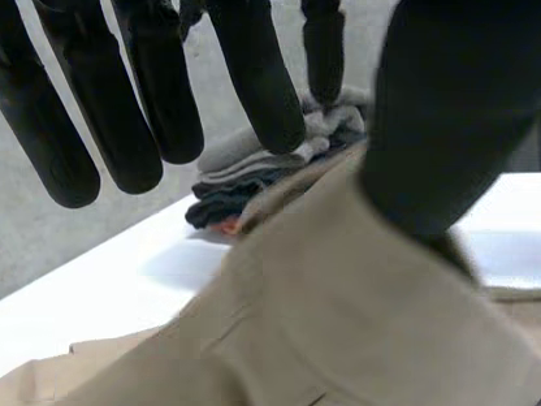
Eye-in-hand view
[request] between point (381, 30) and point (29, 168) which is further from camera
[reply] Point (381, 30) lies farther out.
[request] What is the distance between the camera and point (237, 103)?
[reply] 42.3 inches.
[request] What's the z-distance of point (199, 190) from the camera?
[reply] 27.0 inches, roughly.
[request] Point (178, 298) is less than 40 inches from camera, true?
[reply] yes
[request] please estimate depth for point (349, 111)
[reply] Approximately 24.4 inches.
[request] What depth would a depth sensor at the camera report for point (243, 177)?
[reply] Roughly 24.1 inches from the viewpoint.
